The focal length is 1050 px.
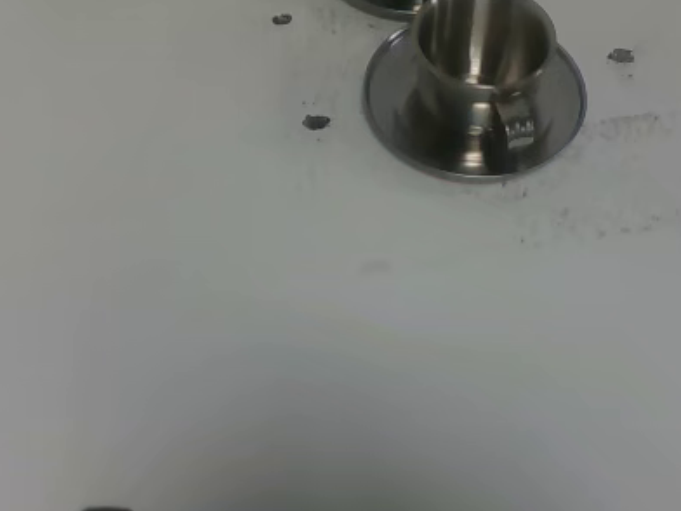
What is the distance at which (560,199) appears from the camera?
0.407 meters

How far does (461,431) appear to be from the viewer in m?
0.357

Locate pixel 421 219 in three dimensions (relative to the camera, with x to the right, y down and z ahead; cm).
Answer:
(3.1, -1.4, 40.4)

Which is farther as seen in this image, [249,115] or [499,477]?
[249,115]

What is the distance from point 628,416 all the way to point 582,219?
82 mm

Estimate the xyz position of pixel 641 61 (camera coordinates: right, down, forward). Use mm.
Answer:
(127, -82, 443)

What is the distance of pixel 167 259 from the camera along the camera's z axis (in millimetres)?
397

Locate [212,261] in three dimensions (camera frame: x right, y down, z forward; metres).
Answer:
(-0.047, 0.002, 0.396)

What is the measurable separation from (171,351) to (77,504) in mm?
60

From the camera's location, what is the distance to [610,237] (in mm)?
397

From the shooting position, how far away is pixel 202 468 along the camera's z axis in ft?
1.159

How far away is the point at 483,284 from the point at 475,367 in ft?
0.113

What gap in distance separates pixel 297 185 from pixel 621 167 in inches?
5.03

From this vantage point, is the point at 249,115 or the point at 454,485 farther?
the point at 249,115

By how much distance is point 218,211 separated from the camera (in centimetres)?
40.8

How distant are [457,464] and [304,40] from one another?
199mm

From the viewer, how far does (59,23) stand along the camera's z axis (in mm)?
462

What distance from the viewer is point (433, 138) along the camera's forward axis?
41.4 centimetres

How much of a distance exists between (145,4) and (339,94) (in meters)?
0.099

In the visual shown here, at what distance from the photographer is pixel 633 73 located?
44.0 cm

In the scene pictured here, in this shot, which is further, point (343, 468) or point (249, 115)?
point (249, 115)
